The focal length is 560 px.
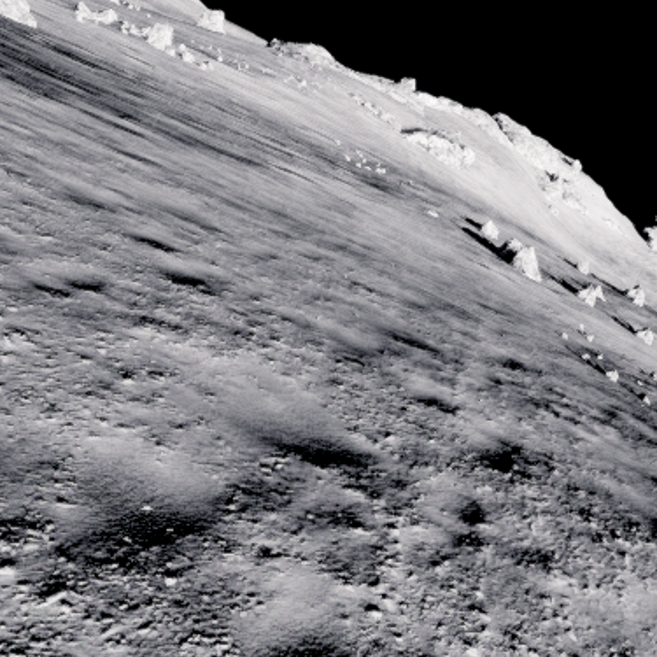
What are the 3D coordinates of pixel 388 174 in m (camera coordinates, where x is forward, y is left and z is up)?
(36.25, -4.00, 9.95)

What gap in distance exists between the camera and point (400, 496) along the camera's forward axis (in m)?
4.49

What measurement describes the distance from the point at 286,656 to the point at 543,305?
63.2 ft

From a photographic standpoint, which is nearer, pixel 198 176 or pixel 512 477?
pixel 512 477

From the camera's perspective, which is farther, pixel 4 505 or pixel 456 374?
pixel 456 374

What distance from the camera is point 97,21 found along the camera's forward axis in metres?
35.2

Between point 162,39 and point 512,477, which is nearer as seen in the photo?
point 512,477

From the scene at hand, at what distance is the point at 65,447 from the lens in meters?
3.51

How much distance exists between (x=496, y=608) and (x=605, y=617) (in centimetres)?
112

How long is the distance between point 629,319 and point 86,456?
106ft

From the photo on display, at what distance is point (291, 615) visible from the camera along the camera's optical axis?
3.04m

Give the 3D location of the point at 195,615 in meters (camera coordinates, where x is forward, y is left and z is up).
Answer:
(2.82, 0.65, -1.42)

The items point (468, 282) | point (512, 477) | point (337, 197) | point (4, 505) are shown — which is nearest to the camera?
point (4, 505)

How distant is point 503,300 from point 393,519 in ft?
44.9

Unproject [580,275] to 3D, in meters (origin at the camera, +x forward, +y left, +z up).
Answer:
(36.90, -17.34, 3.60)

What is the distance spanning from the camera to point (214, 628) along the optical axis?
2.80m

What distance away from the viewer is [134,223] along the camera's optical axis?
783 centimetres

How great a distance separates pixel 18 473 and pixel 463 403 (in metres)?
5.05

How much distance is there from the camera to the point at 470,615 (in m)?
3.57

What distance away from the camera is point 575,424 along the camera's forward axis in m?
8.25

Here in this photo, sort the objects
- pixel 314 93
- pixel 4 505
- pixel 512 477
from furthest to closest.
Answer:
pixel 314 93 → pixel 512 477 → pixel 4 505

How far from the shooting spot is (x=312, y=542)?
3.61 metres

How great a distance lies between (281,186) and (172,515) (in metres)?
14.5
